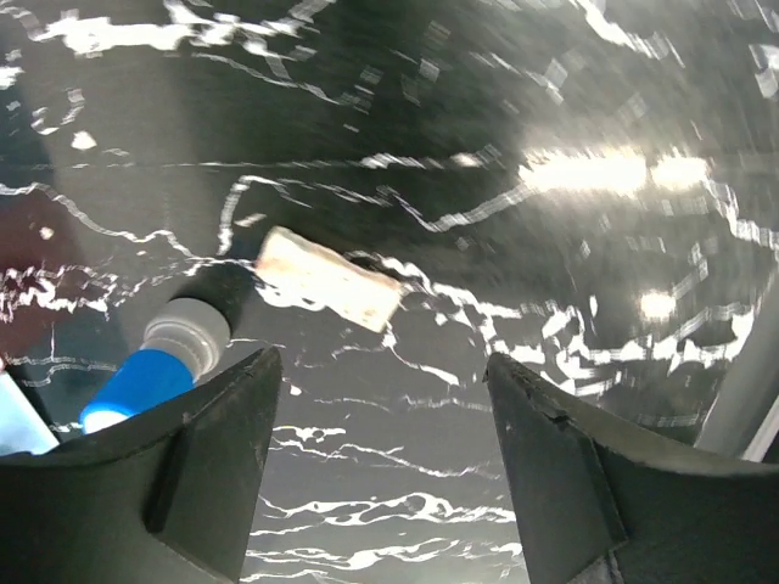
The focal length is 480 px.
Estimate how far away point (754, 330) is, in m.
0.193
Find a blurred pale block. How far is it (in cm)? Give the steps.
Position in the image: (329, 280)
Edge pixels: (262, 249), (394, 311)
Apparent size = √((394 - 262)² + (311 - 249)²) = 146 px
True size ≈ 5.6 cm
Distance = focal length · true size / apparent size = 480 · 5.6 / 146 = 18.4 cm
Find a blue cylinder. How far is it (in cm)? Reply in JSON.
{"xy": [156, 361], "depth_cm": 17.6}
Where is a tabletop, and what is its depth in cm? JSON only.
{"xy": [548, 97], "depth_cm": 15.1}
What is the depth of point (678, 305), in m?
0.189
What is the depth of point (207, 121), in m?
0.164
